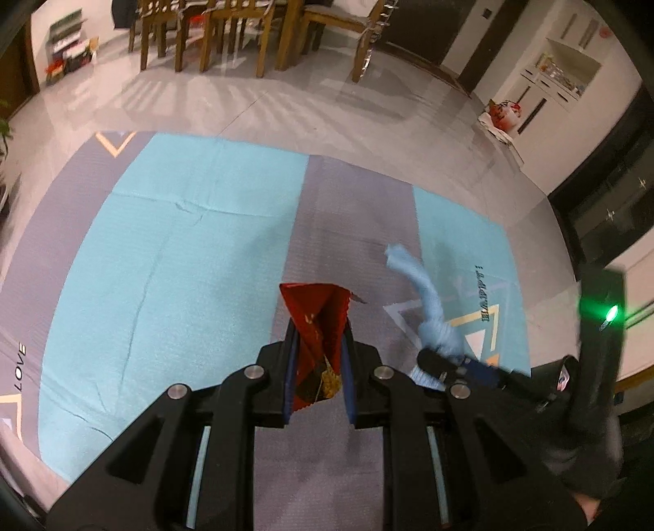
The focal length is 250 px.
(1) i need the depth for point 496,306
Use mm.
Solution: The camera is 280 millimetres from point 496,306.
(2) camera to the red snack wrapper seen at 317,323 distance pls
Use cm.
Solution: Somewhere near 10.6 centimetres.
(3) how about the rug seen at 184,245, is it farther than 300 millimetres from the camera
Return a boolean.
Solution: False
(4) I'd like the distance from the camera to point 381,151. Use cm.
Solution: 90.7 centimetres, roughly.
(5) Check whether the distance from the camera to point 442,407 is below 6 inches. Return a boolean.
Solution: True
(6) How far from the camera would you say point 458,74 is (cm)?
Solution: It's about 266.2 centimetres away.
